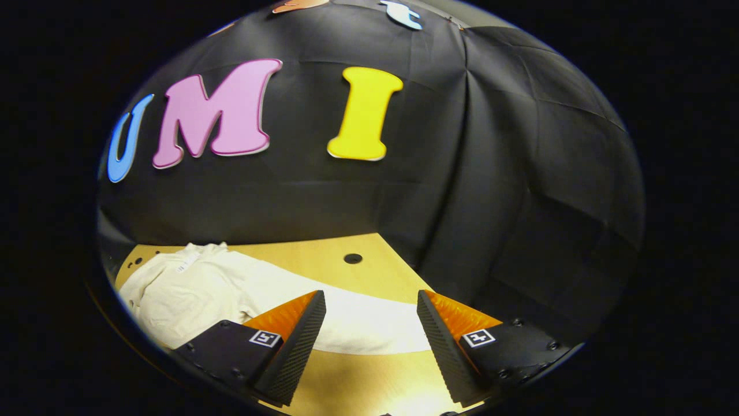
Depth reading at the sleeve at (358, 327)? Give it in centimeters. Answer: I'd say 27.7 cm.
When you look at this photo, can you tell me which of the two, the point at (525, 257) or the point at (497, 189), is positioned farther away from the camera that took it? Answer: The point at (497, 189) is the farther one.
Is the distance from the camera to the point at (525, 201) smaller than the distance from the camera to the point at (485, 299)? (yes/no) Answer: Yes.
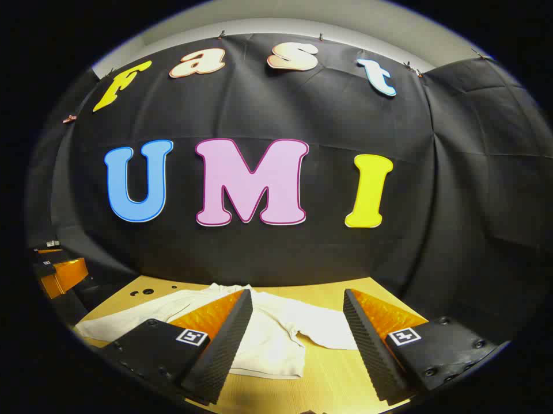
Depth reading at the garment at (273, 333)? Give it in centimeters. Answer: I'd say 39.8 cm.
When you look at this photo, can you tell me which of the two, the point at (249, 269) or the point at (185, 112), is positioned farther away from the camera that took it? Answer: The point at (249, 269) is the farther one.
